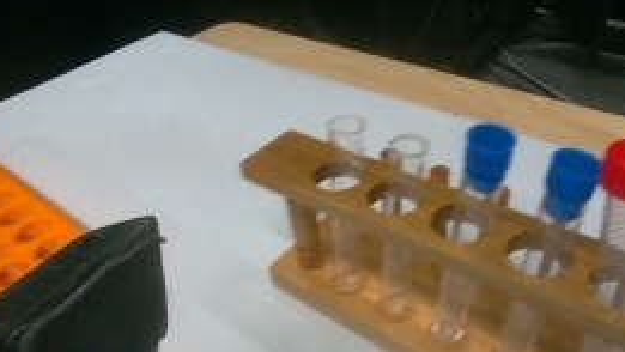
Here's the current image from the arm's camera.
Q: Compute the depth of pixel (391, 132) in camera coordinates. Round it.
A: 0.41 m
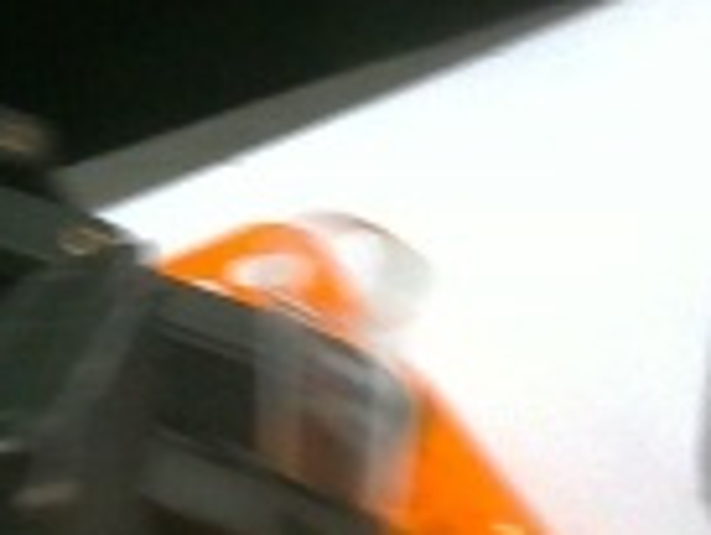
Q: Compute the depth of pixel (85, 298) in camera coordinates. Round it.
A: 0.09 m
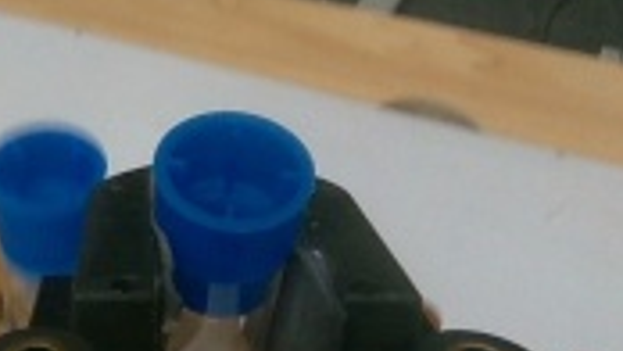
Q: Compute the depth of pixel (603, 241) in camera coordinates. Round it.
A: 0.28 m
